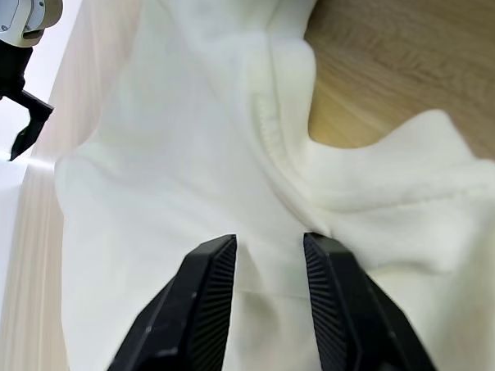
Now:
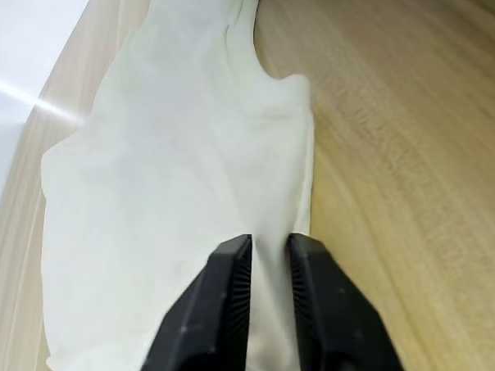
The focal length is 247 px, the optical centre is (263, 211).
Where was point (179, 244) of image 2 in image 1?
hidden
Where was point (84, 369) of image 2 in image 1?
out of view
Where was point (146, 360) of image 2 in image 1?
on the gripper
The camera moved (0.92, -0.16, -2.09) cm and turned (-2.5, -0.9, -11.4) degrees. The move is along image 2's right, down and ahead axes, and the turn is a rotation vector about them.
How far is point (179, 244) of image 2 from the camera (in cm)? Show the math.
Match in image 1: hidden, so can't triangulate
Depth ≈ 14.5 cm
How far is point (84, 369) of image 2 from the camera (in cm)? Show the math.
Match in image 1: out of view, so can't triangulate
Depth ≈ 16.4 cm
